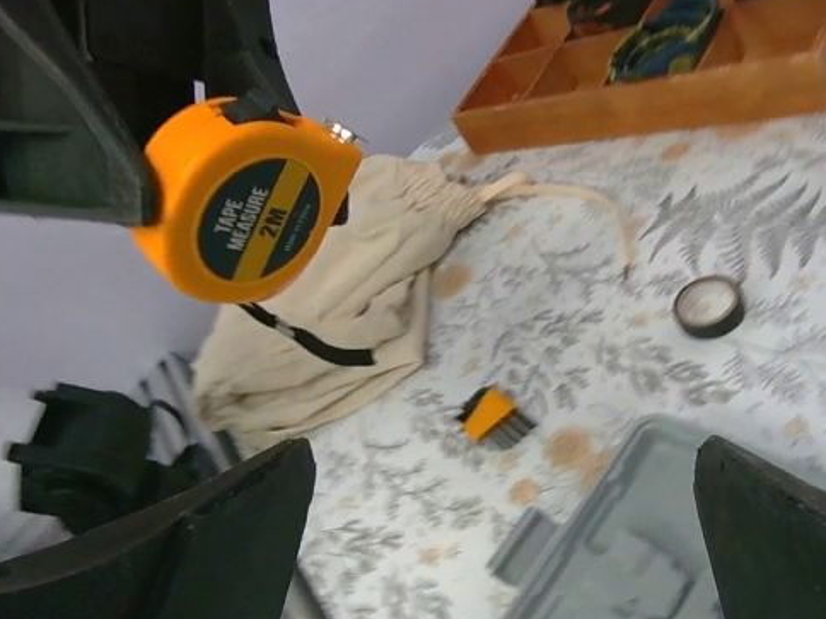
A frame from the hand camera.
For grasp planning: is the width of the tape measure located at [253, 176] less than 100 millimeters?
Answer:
yes
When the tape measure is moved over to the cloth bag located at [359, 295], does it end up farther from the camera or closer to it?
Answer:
farther
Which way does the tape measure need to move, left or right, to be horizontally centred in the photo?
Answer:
right
